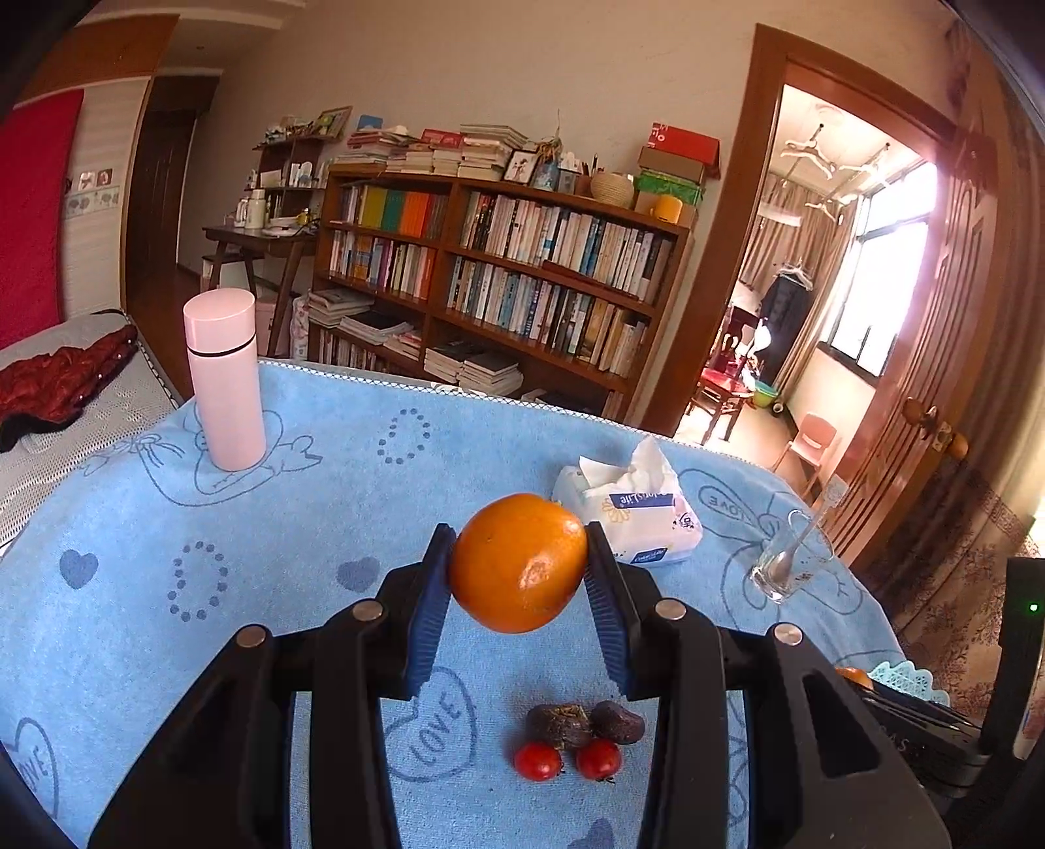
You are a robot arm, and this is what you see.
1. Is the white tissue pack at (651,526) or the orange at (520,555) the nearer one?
It's the orange.
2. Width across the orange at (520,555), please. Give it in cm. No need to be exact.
4 centimeters, roughly.
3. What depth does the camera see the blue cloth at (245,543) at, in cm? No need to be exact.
Roughly 24 centimeters from the viewpoint.
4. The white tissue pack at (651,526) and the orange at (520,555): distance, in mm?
The distance is about 254 millimeters.
